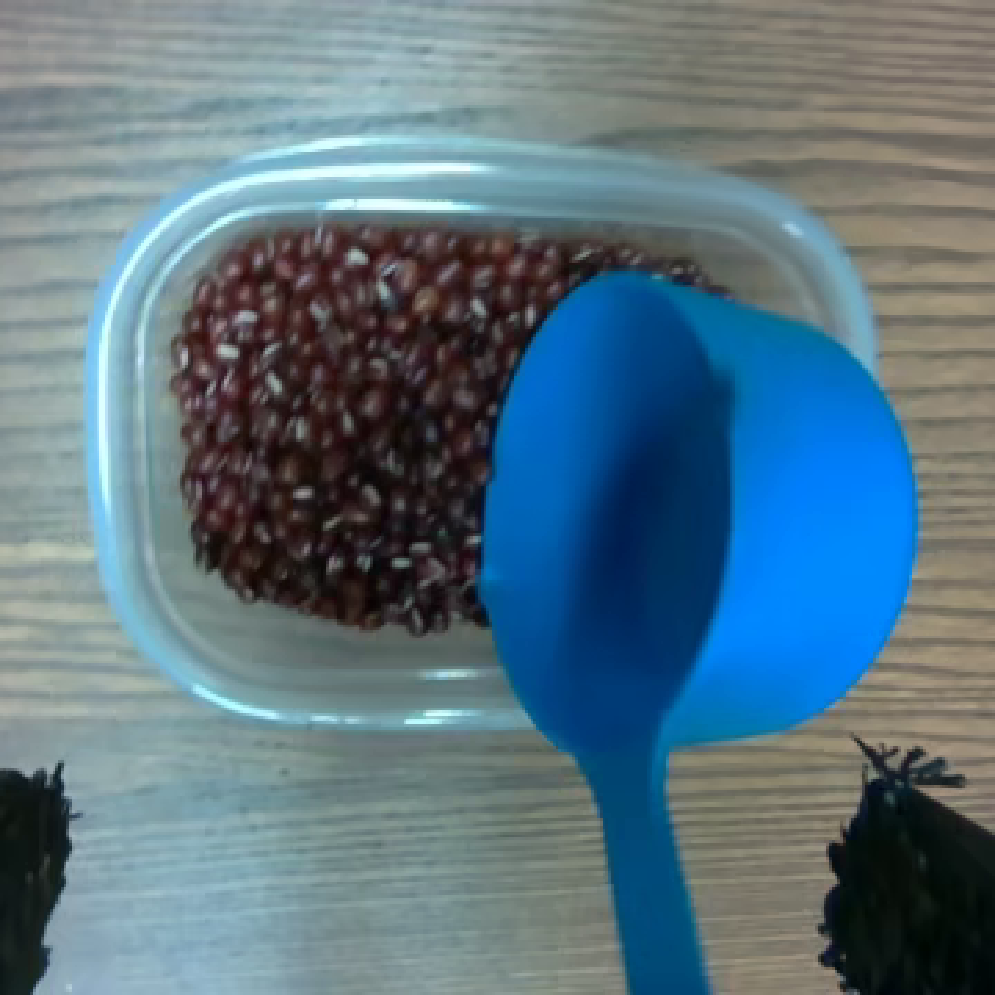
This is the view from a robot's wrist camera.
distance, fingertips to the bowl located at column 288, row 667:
4.1 inches
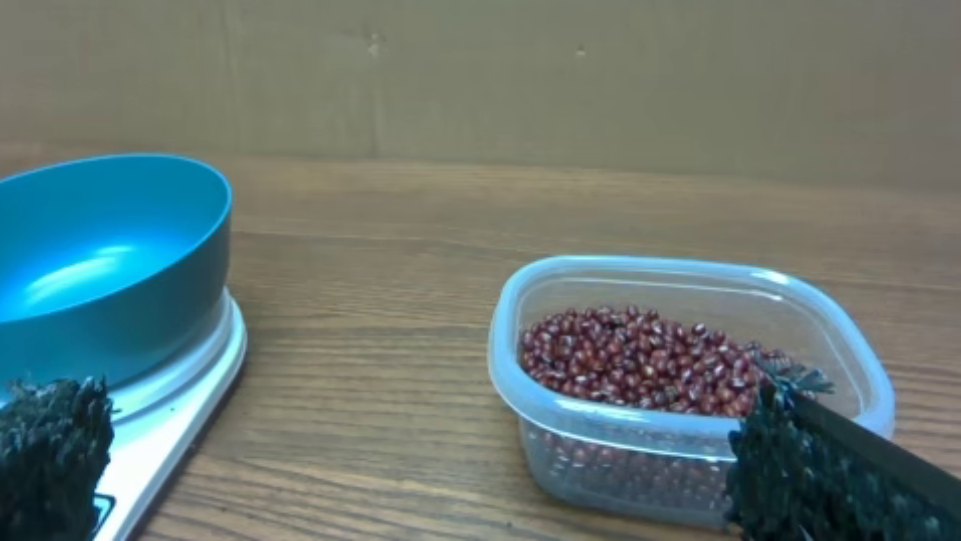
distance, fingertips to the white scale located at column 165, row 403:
10.8 inches
